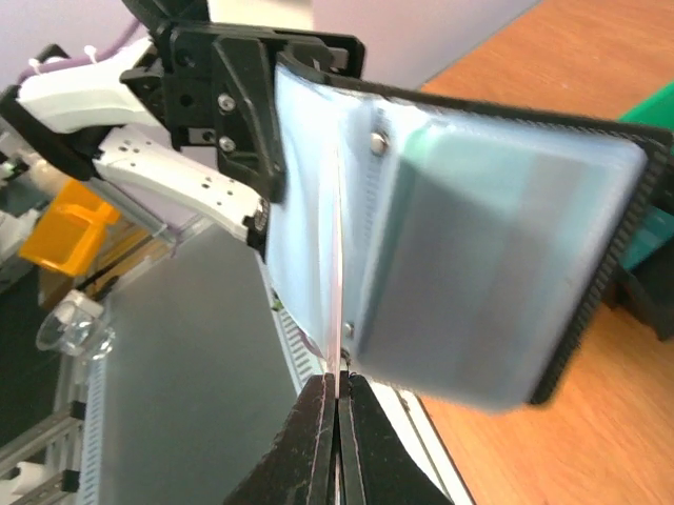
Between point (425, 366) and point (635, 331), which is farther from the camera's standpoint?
point (635, 331)

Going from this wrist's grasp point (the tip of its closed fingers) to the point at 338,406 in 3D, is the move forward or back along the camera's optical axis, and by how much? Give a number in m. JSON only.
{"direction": "back", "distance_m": 0.018}

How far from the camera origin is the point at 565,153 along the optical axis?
0.099 metres

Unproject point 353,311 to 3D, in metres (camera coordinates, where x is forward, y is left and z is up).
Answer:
(0.125, -0.006, -0.019)

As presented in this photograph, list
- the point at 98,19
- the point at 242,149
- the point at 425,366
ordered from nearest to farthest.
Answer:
the point at 425,366, the point at 242,149, the point at 98,19

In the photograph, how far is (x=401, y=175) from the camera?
10.5cm

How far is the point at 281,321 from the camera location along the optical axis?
589 mm

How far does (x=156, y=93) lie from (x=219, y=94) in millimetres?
152

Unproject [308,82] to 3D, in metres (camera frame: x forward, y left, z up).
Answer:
(0.125, 0.008, 0.051)

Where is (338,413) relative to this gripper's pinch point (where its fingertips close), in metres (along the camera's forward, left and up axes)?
(-0.019, 0.000, 0.004)

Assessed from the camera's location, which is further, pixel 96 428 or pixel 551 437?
pixel 96 428

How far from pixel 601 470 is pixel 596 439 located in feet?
0.079

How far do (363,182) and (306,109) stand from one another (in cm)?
3.2

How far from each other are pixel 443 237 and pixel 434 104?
0.112ft

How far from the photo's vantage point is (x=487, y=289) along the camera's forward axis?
0.373 ft

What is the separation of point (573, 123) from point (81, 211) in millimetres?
956

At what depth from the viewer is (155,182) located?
478mm

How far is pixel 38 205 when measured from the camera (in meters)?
1.244

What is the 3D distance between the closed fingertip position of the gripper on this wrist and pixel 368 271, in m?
0.036

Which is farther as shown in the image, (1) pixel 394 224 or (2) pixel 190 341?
(2) pixel 190 341

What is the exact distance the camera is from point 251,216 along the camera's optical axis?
1.596ft

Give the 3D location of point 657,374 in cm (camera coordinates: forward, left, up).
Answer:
(35.6, -28.1, -10.8)

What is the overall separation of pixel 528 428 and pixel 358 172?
1.215ft

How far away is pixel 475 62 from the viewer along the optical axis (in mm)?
700

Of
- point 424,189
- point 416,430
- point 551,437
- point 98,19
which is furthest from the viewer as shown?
point 98,19

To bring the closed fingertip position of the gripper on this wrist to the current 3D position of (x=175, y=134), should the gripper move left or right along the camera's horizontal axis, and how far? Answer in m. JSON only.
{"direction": "left", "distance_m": 0.085}

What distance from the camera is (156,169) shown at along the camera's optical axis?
478 millimetres
